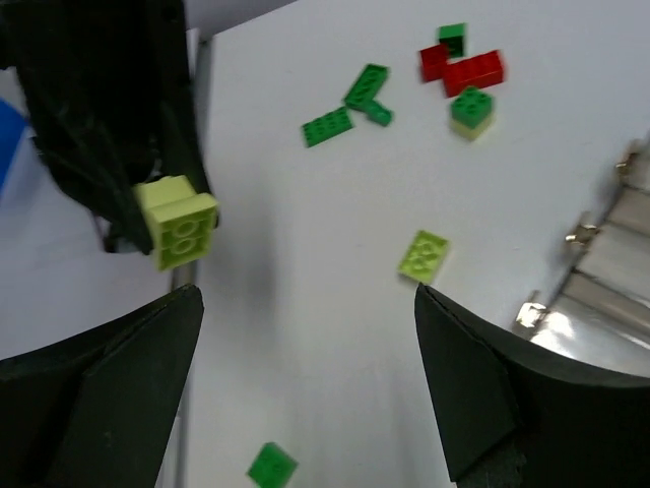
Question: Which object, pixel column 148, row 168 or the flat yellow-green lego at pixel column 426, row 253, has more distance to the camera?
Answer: The flat yellow-green lego at pixel column 426, row 253

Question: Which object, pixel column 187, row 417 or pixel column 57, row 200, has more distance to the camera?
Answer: Pixel column 57, row 200

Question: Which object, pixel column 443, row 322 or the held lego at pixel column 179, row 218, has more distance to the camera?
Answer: The held lego at pixel column 179, row 218

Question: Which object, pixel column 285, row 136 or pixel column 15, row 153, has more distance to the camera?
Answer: Pixel column 15, row 153

